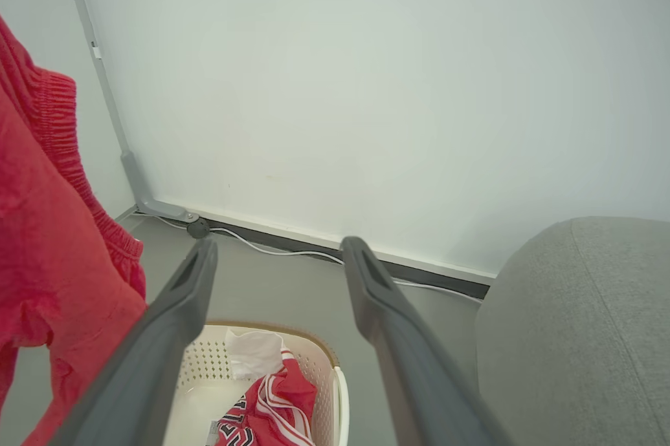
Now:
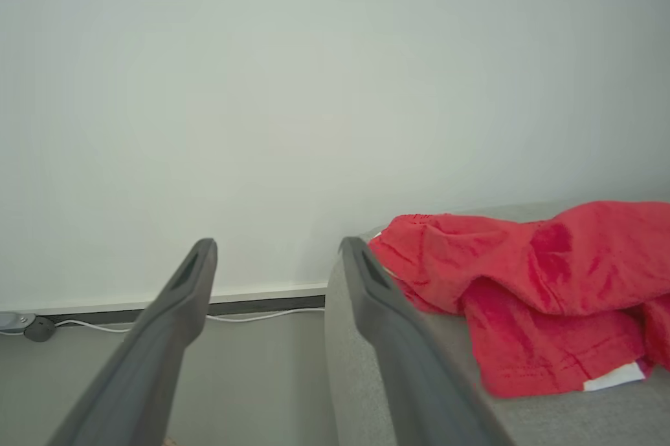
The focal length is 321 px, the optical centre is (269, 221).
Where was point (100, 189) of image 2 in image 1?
[299, 118]
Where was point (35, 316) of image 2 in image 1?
[199, 217]
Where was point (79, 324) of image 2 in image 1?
[231, 234]
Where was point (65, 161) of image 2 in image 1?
[280, 85]
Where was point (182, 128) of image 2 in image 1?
[403, 73]
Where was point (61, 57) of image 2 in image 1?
out of view
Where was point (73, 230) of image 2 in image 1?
[259, 150]
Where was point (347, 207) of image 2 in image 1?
[543, 196]
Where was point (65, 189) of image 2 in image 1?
[269, 110]
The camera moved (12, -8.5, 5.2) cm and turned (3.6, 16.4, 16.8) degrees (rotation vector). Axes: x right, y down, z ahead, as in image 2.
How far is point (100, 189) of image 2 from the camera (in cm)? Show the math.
In image 1: (299, 118)
Lens distortion: small
With the camera's turn undone = (299, 118) rotated by (-3.6, -16.4, -16.8) degrees = (179, 146)
Shift in x = 179 - 100 = 79 px
Pixels from centre = 179 - 269 = -90 px
Depth = (focal length * move right - pixels from centre * move ahead) / shift = (321 * 12 - (-90) * 5.2) / 79 = (3852 - (-468)) / 79 = 4320 / 79 = 54.7 cm
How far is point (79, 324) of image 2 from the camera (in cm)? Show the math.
In image 1: (231, 234)
Lens distortion: small
With the camera's turn undone = (231, 234) rotated by (-3.6, -16.4, -16.8) degrees = (142, 281)
Shift in x = 142 - 79 = 63 px
Pixels from centre = 142 - 269 = -127 px
Depth = (focal length * move right - pixels from centre * move ahead) / shift = (321 * 12 - (-127) * 5.2) / 63 = (3852 - (-660.4)) / 63 = 4512.4 / 63 = 71.6 cm
